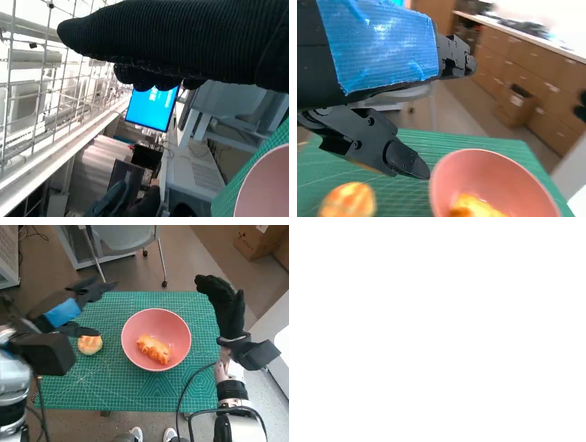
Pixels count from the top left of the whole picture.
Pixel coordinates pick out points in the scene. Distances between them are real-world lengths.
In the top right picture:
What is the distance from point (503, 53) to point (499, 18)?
0.71m

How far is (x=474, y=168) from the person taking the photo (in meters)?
0.35

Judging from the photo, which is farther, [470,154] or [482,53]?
[482,53]

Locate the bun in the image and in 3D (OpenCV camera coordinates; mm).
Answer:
(348, 199), at (-139, 136, 266)

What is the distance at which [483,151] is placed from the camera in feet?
1.13

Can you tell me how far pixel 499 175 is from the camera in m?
0.34

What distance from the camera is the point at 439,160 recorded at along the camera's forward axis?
42.6cm

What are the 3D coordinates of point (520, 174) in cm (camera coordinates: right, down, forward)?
(14.6, 11.9, 32.4)

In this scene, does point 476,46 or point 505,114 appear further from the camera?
point 476,46

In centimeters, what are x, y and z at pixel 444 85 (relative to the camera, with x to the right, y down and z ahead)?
(4.9, -33.2, 246.1)

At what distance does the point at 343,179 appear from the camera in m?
0.33

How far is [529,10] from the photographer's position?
2154 millimetres

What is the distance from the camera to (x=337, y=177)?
334 mm

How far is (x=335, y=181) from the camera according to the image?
327 mm

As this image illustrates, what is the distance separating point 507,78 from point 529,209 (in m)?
2.01

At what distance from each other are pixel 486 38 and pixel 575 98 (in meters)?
1.38

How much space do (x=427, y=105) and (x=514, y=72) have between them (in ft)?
3.47
